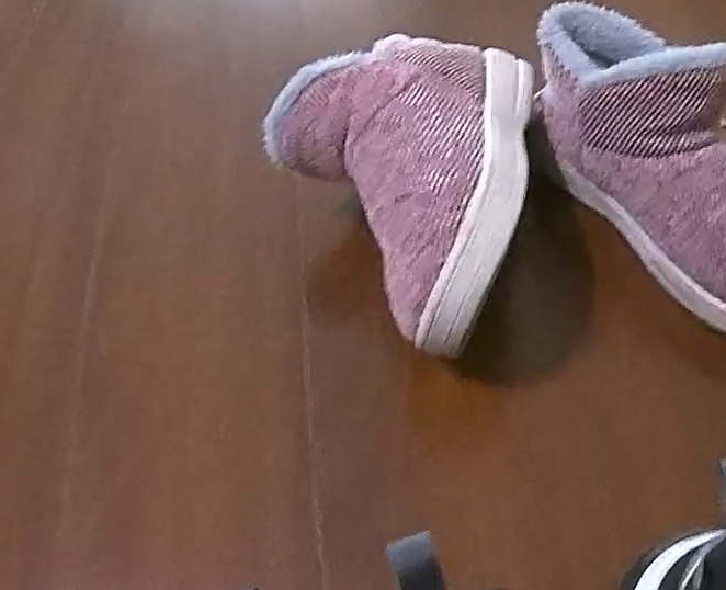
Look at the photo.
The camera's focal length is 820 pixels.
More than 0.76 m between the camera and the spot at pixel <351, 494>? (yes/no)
no
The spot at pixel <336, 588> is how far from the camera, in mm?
~389 mm
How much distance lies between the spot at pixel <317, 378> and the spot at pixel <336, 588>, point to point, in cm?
~12.5 cm
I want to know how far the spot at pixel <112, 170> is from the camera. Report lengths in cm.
~59.9 cm
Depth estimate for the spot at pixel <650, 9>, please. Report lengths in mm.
~695 mm
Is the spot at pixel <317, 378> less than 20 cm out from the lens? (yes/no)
no
